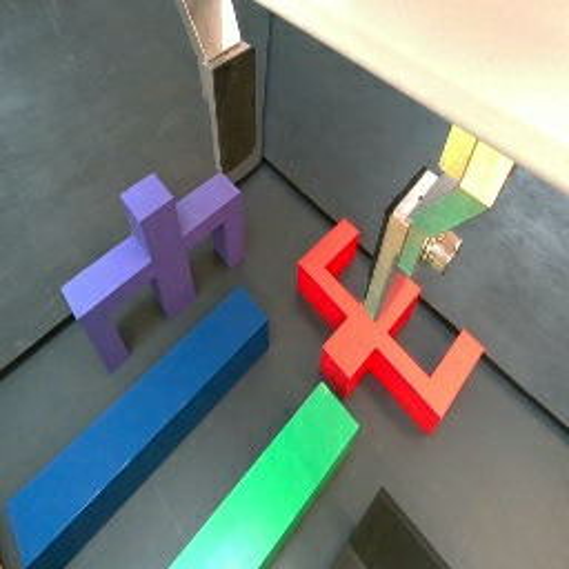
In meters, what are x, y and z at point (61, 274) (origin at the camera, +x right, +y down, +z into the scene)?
(-0.201, -0.009, 0.321)

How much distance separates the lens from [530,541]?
0.25 m

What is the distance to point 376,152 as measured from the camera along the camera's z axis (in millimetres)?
321

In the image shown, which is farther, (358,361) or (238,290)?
(238,290)

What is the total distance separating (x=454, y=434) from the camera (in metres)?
0.28

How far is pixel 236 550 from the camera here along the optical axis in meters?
0.21

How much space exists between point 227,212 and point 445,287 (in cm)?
21.2

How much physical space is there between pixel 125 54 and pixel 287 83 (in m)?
0.16

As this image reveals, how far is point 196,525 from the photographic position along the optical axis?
9.92 inches

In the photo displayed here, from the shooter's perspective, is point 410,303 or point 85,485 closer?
point 85,485

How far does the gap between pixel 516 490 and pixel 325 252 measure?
21.0 centimetres

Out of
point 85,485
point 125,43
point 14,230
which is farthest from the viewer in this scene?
point 125,43

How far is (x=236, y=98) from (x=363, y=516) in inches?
8.33

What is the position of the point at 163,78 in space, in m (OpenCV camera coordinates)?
(-0.119, -0.163, 0.361)

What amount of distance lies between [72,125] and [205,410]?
23.0 centimetres

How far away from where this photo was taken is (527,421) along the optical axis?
0.950 ft

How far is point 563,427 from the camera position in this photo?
28.7cm

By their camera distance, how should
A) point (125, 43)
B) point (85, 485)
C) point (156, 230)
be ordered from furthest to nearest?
1. point (125, 43)
2. point (156, 230)
3. point (85, 485)

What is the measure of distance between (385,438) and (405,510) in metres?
0.04

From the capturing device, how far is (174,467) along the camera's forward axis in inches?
10.65

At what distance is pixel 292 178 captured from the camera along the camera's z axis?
1.378 feet

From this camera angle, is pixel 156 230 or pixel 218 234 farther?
pixel 218 234

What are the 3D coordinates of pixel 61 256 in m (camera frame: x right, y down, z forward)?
(-0.201, -0.021, 0.320)
